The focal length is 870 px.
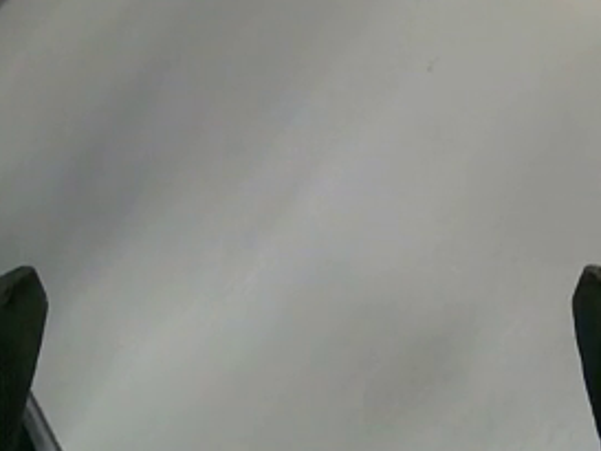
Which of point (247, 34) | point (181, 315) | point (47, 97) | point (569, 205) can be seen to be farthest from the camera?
point (47, 97)

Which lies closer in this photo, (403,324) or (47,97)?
(403,324)

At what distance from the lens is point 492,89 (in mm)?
399

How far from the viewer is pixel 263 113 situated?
0.47 meters

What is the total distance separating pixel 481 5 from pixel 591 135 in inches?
3.76

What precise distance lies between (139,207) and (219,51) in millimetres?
103

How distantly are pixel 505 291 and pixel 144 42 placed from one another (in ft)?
0.98

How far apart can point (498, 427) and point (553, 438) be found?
0.87 inches

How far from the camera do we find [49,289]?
20.00 inches

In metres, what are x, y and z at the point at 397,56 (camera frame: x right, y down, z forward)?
(0.050, -0.087, 0.435)

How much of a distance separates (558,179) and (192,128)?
8.55 inches

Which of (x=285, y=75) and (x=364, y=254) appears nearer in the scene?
(x=364, y=254)

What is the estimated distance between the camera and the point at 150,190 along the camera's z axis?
19.45 inches

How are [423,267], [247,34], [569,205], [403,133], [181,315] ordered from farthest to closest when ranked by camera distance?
[247,34] → [181,315] → [403,133] → [423,267] → [569,205]

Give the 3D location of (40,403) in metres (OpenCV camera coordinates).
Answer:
(-0.140, 0.096, 0.478)

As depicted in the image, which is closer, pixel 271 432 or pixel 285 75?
pixel 271 432

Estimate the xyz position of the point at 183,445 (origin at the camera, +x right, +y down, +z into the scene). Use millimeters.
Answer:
(-55, 104, 419)

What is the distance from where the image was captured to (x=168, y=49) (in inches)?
20.90

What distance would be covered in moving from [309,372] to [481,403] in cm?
8.3

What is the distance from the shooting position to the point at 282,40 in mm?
482

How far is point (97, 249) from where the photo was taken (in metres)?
0.50

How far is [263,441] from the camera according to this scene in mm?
397

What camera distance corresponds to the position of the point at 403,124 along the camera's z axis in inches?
16.49
